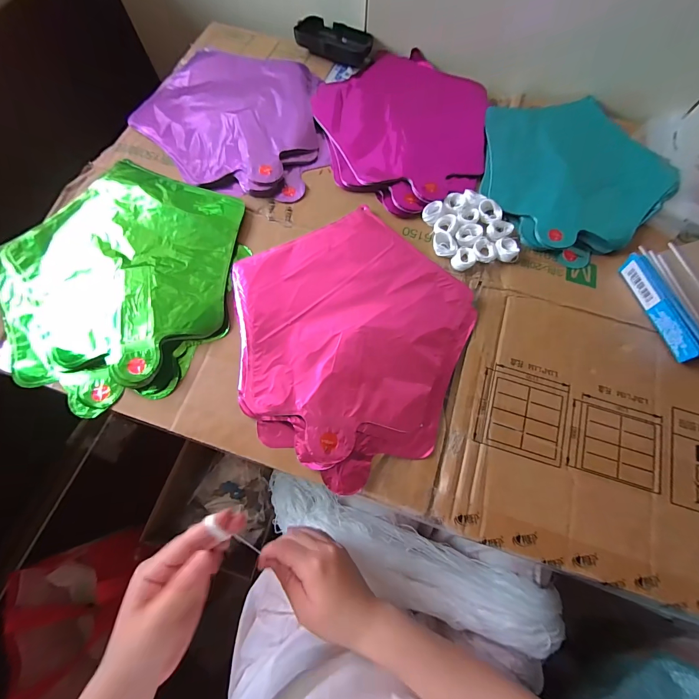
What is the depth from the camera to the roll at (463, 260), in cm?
36.4
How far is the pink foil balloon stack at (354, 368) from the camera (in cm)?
32.9
